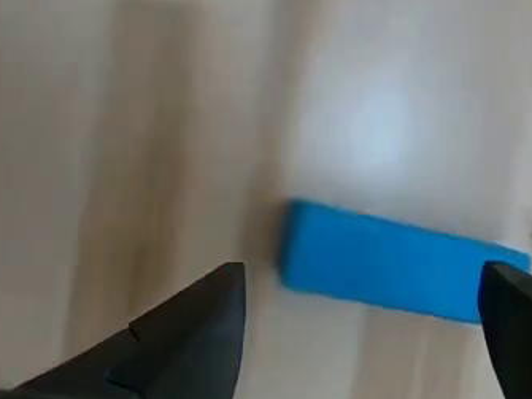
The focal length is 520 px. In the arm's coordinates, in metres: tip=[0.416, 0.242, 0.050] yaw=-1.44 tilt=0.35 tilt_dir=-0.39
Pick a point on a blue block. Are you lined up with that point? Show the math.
Blue block: at (402, 263)
Going straight down, the gripper lands at: (324, 255)
Error right in the picture ≈ 0.024 m
Error up in the picture ≈ -0.003 m
Picture right, in the arm's axes = (cos(yaw), sin(yaw)) = (cos(-1.44), sin(-1.44)) = (0.130, -0.991)
Picture up, in the arm's axes = (-sin(yaw), cos(yaw)) = (0.991, 0.130)
Move = error right × picture right + error up × picture up = 0.024 × (0.130, -0.991) + (-0.003) × (0.991, 0.130) = (0.000, -0.024) m
Goal = tip + move = (0.416, 0.242) + (0.000, -0.024) = (0.416, 0.218) m
Length of the move = √(0.000² + (-0.024)²) = 0.024 m
Lined up (within 0.02 m)? 0.024 ≥ 0.02, so no
